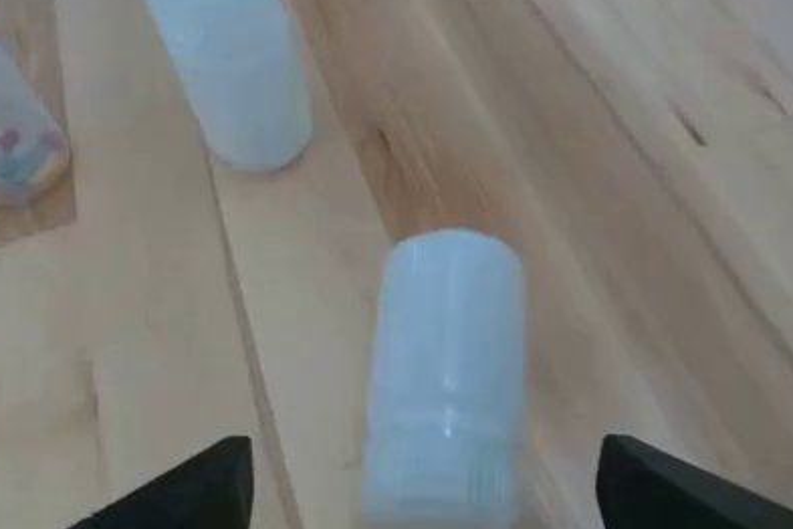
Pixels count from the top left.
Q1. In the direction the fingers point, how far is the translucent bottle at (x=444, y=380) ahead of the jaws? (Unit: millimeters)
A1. 26 millimeters

